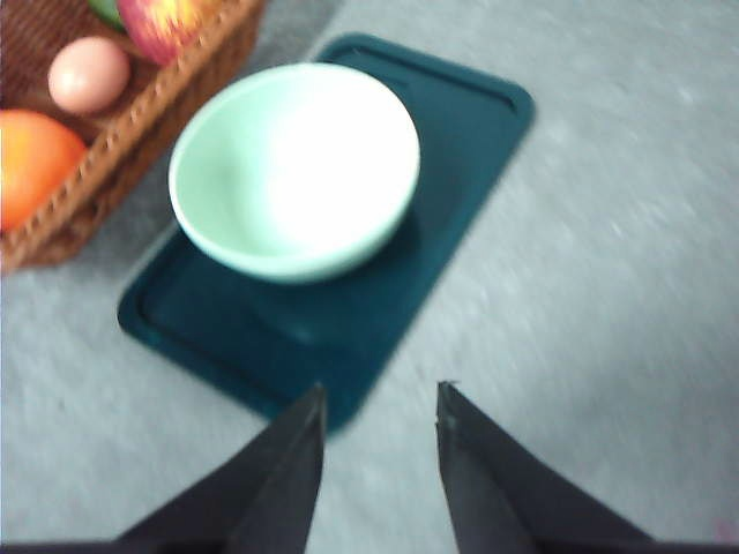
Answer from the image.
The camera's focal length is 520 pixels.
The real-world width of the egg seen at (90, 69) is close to 6 cm.
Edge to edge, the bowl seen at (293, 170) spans 13 cm.
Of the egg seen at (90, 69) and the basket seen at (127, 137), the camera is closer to the basket.
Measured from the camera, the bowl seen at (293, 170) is 33 cm away.
